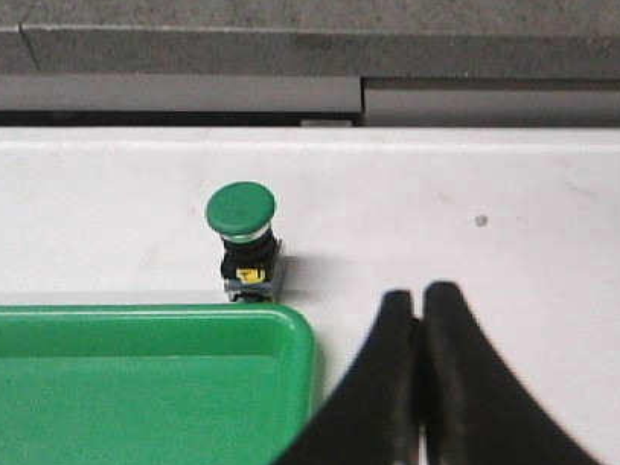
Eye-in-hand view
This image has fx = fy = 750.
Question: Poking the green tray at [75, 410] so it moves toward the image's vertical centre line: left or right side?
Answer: Left

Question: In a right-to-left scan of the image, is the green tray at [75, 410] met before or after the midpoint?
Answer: After

